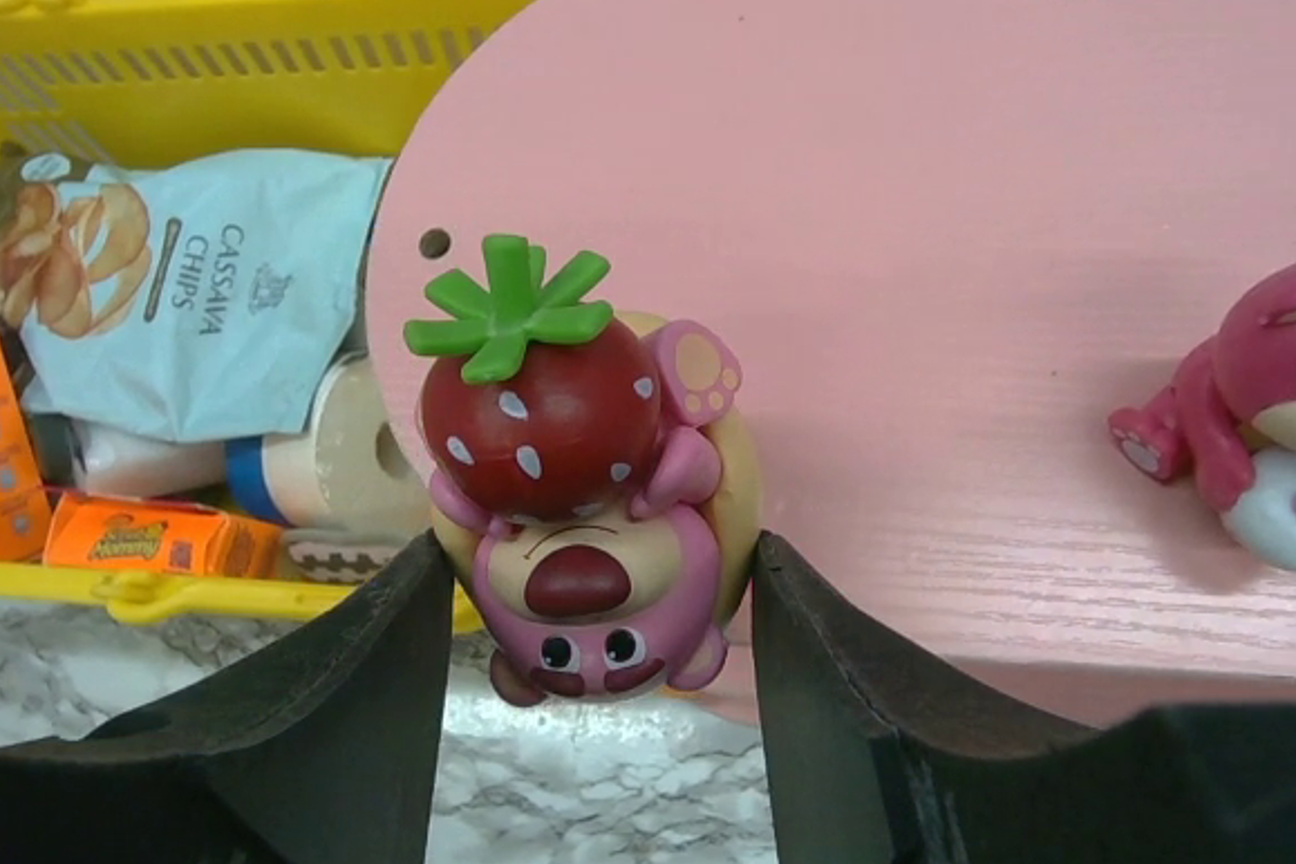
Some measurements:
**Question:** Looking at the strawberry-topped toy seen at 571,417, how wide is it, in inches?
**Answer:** 1.9 in.

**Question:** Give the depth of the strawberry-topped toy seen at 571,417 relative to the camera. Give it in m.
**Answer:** 0.107 m.

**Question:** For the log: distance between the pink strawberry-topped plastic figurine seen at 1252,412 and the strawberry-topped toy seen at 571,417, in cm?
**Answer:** 10.9 cm.

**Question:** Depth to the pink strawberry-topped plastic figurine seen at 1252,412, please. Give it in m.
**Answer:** 0.137 m.

